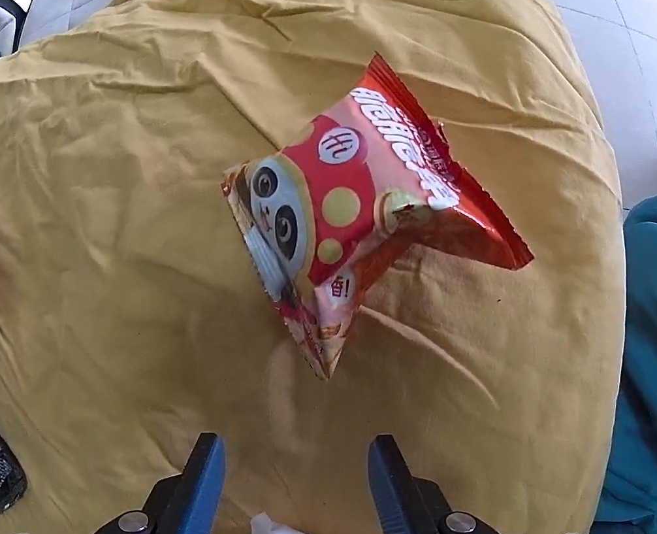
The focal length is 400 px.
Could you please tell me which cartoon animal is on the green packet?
The packet is red, with a panda-like face.
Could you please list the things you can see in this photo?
I can see a snack packet with a cartoon face, a mustard-yellow cloth, some teal fabric, a pale tiled floor, a dark object at the left edge, a small white item at the bottom and two gripper jaws.
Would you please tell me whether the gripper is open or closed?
The gripper is open, with a wide gap between its jaws.
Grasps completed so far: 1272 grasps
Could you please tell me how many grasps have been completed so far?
So far, 1272 grasps have been completed.
What is the depth value of the red panda snack bag at (356, 212)?
Maybe 4.0 inches.
